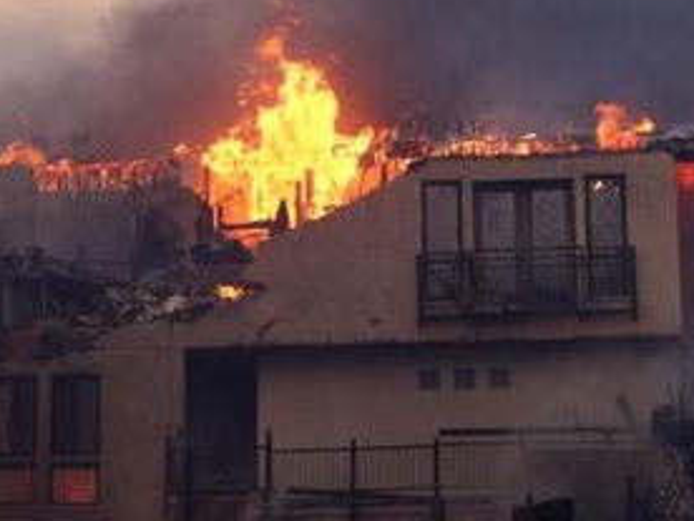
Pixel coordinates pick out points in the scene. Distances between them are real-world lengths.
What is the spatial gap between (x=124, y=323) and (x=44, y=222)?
317 inches

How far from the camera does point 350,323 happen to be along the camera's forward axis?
37557mm

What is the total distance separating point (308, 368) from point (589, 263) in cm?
586

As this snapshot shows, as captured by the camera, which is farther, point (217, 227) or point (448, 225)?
point (217, 227)

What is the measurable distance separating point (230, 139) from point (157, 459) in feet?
45.9

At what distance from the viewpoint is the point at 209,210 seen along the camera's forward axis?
147 ft

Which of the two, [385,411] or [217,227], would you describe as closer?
[385,411]

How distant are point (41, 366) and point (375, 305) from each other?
6551 mm

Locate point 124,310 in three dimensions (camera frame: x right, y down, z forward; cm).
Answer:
(-456, 103, 3927)

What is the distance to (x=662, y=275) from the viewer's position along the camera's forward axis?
37.3m

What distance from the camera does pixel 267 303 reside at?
1475 inches

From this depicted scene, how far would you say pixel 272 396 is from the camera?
37.8 m

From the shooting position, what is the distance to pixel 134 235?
45.9 m

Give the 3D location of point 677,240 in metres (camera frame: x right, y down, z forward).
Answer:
(6.42, -0.40, 37.72)

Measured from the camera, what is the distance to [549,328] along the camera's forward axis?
1475 inches

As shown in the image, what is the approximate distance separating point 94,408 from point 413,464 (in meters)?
6.14

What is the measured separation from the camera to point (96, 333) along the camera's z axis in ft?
124

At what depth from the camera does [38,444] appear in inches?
1431

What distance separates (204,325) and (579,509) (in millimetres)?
9057

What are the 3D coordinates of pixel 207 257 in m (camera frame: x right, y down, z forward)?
(-3.12, -0.05, 42.80)
